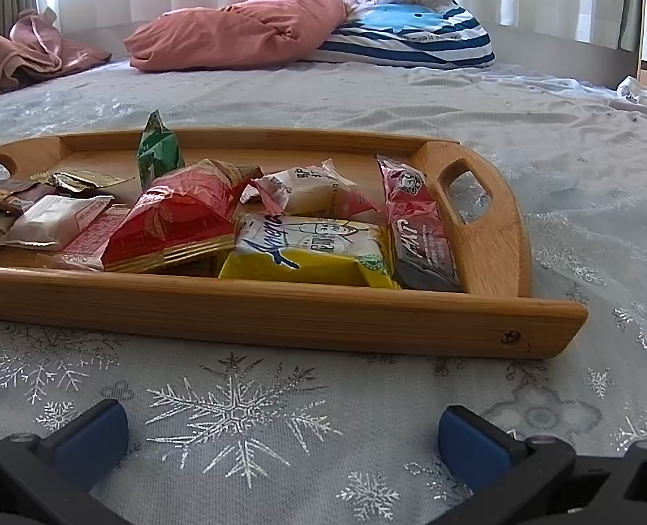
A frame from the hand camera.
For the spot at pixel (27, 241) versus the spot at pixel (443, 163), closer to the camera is the spot at pixel (27, 241).
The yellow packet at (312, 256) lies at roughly 187 millimetres from the camera.
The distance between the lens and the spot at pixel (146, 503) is 111 millimetres.
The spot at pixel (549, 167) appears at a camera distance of 397 millimetres.
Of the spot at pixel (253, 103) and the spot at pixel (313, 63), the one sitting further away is the spot at pixel (313, 63).
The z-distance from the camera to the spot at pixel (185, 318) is 172 millimetres.
